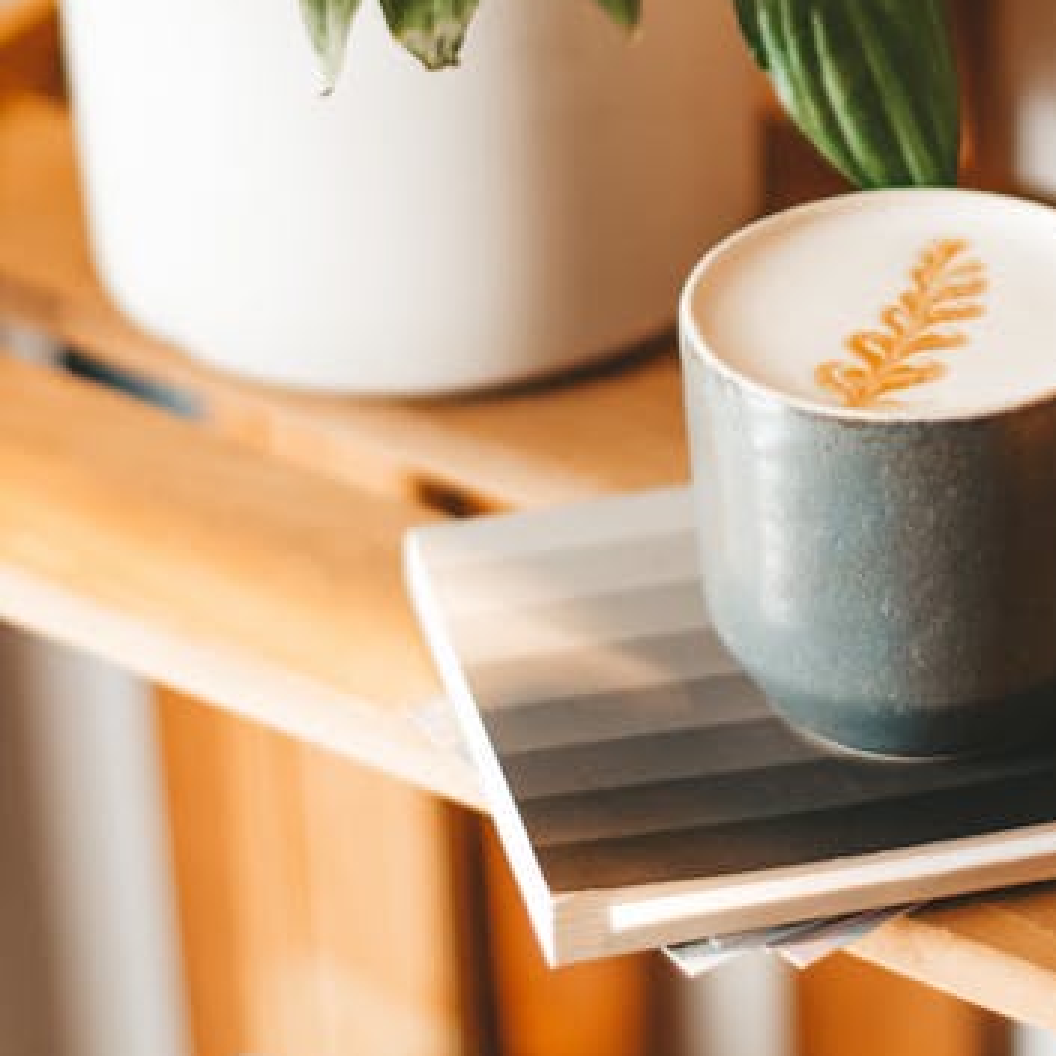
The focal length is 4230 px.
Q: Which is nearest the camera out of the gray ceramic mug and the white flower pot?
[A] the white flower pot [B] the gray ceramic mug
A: [B] the gray ceramic mug
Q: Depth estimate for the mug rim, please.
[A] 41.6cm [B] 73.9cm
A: [B] 73.9cm
